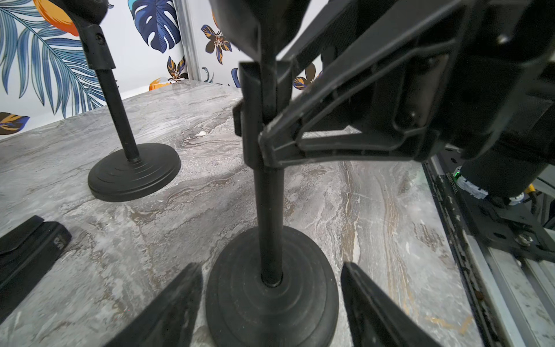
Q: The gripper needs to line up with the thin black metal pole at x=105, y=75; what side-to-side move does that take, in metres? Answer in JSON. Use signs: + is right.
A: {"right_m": -0.193}
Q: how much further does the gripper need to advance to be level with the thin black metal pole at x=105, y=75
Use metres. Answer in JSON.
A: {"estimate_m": 0.179}
